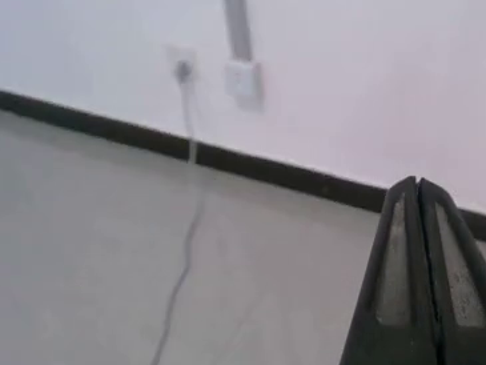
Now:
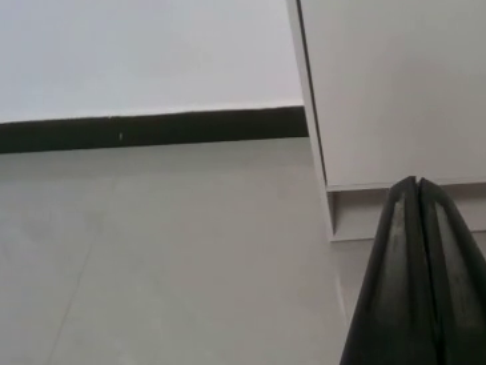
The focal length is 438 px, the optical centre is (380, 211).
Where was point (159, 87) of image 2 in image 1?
[375, 163]
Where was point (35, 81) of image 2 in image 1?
[289, 134]
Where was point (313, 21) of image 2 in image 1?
out of view
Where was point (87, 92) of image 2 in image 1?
[321, 151]
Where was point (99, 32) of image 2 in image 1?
[352, 113]
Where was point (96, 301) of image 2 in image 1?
[273, 318]
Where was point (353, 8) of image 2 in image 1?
out of view
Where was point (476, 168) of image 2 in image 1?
out of view
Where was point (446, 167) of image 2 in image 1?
out of view
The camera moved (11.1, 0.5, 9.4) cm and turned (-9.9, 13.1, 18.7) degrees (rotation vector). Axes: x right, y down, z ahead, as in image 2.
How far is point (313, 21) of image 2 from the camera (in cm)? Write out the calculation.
Match in image 1: out of view, so can't triangulate
Depth by eye ≈ 39.8 cm
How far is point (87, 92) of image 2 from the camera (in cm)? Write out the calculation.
Match in image 1: (321, 151)
Lens distortion: small
With the camera's turn undone = (321, 151) rotated by (9.9, -13.1, -18.7) degrees = (180, 108)
Disparity in x = 180 − 87 = 93 px
Pixels from centre = 180 − 380 = -200 px
Depth = (focal length × move right − pixels from centre × move ahead) / disparity = (438 × 11.1 − (-200) × 9.4) / 93 = (4861.8 − (-1880)) / 93 = 6741.8 / 93 = 72.5 cm
